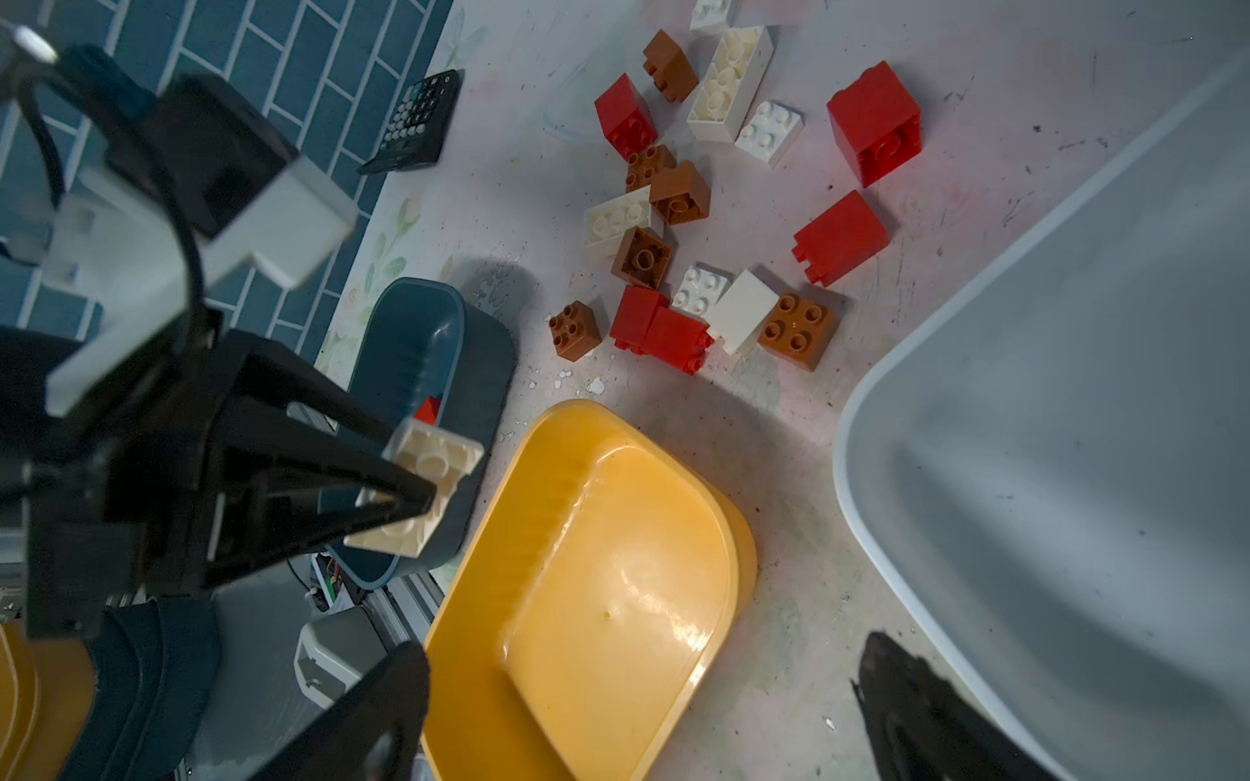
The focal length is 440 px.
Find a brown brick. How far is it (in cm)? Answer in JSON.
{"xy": [575, 329], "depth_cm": 34.2}
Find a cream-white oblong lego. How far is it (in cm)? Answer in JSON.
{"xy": [775, 125], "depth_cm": 28.8}
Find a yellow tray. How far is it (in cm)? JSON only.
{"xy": [605, 581], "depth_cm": 30.6}
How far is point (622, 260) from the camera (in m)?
0.31
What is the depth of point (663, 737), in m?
0.20
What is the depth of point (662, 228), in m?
0.32
